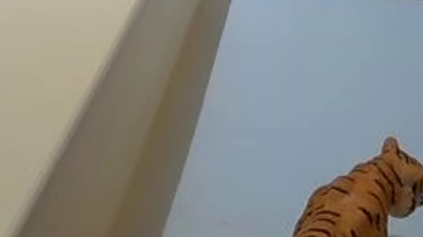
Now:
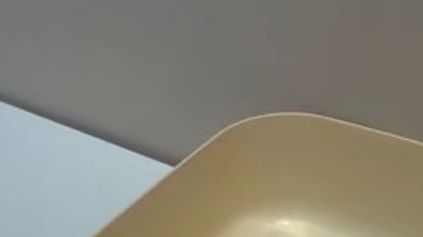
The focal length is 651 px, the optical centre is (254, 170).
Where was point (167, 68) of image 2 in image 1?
out of view
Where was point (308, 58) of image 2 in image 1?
out of view
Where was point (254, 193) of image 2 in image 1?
out of view
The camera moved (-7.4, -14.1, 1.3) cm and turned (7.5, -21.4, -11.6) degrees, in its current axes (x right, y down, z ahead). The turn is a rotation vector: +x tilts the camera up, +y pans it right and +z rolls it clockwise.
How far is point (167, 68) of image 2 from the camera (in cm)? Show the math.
In image 1: out of view, so can't triangulate
Depth by eye ≈ 45.0 cm
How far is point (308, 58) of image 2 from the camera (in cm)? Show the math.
In image 1: out of view, so can't triangulate
Depth by eye ≈ 37.9 cm
